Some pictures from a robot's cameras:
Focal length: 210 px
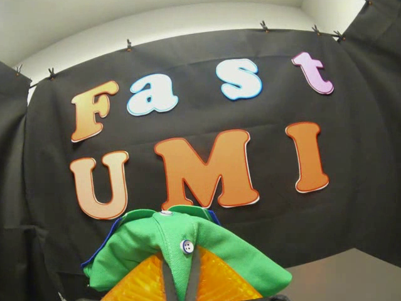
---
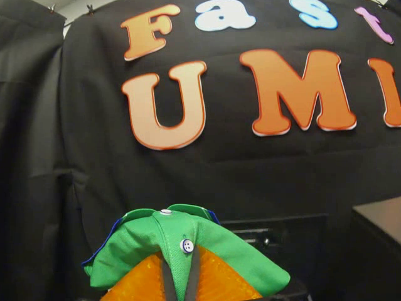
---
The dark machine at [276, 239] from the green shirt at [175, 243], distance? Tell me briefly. That's roughly 669 mm.
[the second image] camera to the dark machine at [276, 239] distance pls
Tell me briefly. Maybe 643 mm.
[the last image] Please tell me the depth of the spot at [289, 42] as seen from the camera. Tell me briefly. The spot at [289, 42] sits about 613 mm away.
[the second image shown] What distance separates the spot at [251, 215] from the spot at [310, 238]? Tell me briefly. It's about 261 mm.
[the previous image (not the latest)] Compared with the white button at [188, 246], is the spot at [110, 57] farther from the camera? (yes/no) Yes.
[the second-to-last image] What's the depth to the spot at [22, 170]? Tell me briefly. Roughly 772 mm from the viewpoint.
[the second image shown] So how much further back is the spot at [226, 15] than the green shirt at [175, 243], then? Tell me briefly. Roughly 563 mm farther from the camera.
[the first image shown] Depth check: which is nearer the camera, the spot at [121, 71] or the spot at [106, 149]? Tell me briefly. Closer: the spot at [106, 149]
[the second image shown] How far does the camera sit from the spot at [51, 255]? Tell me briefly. I'd say 521 mm.
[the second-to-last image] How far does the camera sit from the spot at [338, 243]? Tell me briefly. 653 mm from the camera.
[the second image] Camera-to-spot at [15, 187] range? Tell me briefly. The spot at [15, 187] sits about 478 mm away.
